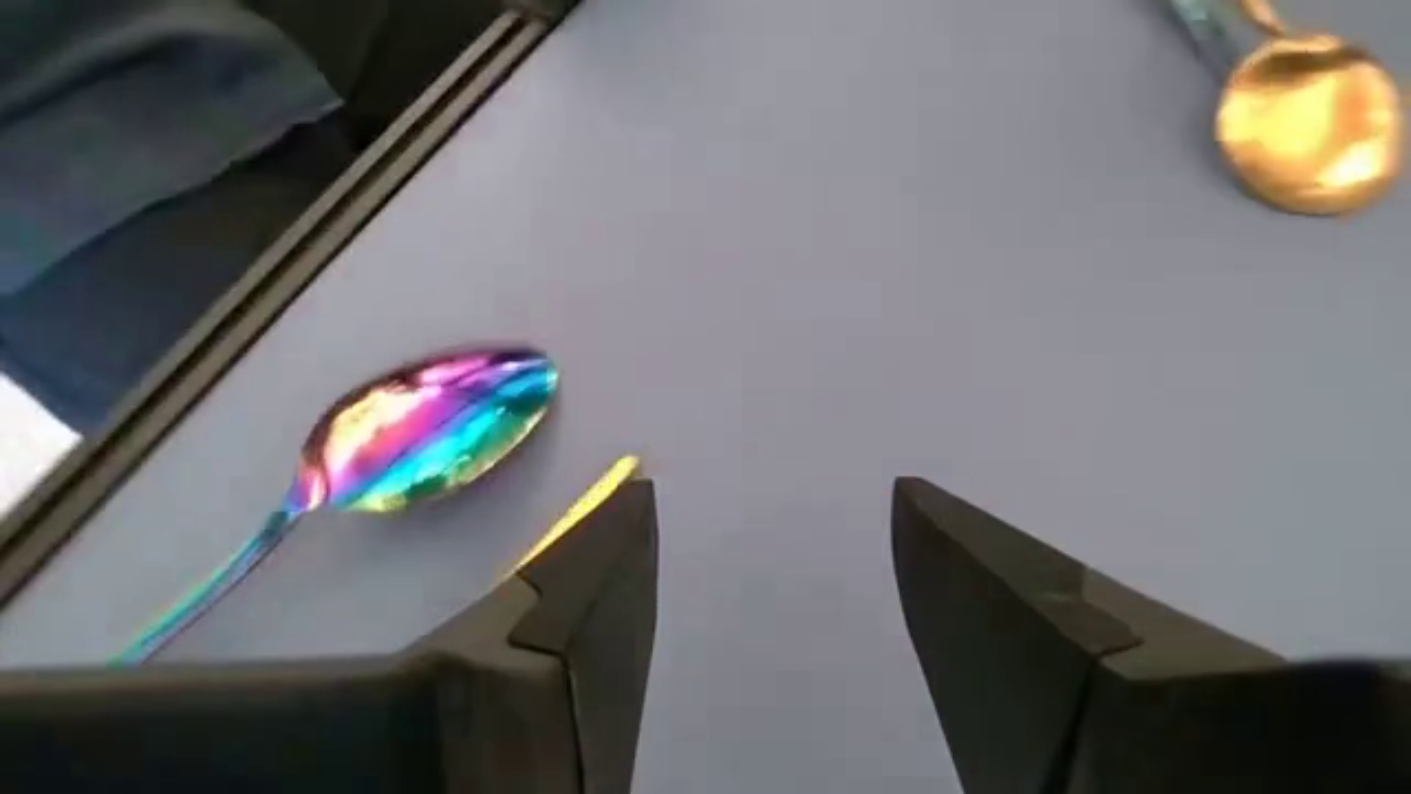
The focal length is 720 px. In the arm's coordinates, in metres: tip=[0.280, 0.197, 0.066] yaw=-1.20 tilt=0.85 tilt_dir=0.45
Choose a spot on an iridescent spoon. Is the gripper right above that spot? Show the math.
Iridescent spoon: at (419, 431)
Going straight down, the gripper lands at: (776, 613)
Offset right in the picture: about -0.088 m
Offset up in the picture: about 0.042 m
Picture right, in the arm's axes = (cos(yaw), sin(yaw)) = (cos(-1.20), sin(-1.20)) = (0.362, -0.932)
Picture up, in the arm's axes = (-sin(yaw), cos(yaw)) = (0.932, 0.362)
Move = offset right * picture right + offset up * picture up = -0.088 * (0.362, -0.932) + 0.042 * (0.932, 0.362) = (0.007, 0.097) m
Target = tip + move = (0.280, 0.197) + (0.007, 0.097) = (0.287, 0.294) m
Distance to move = sqrt(0.007^2 + 0.097^2) = 0.097 m
Lined up (within 0.02 m)? 0.097 >= 0.02, so no
